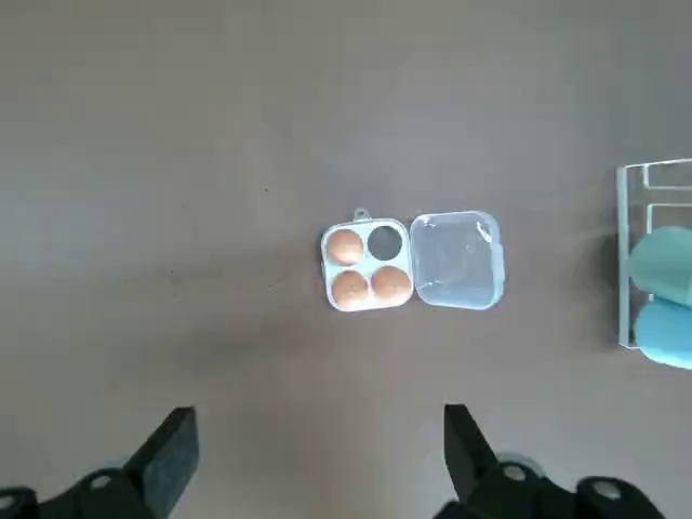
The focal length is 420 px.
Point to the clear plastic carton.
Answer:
[369,263]

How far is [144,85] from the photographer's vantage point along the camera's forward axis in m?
0.493

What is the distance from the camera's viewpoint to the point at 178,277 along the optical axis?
522 mm

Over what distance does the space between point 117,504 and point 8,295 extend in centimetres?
57.6

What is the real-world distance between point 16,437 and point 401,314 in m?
0.529

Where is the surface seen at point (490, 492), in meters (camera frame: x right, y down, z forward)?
(0.031, 0.050, 0.090)

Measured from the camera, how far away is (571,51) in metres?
0.493

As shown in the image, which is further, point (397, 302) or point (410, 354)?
point (410, 354)

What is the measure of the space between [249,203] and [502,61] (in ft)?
1.140

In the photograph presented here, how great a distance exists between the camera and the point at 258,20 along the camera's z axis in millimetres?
485

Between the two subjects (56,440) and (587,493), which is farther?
(56,440)

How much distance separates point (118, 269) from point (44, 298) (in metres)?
0.103

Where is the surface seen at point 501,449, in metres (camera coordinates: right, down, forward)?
(0.205, 0.251, 0.556)

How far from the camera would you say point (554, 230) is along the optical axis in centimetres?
52.0

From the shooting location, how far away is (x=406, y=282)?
1.591ft

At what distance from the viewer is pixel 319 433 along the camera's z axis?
550 millimetres

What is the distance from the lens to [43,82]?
0.491 metres

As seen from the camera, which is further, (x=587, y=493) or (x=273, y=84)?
(x=273, y=84)
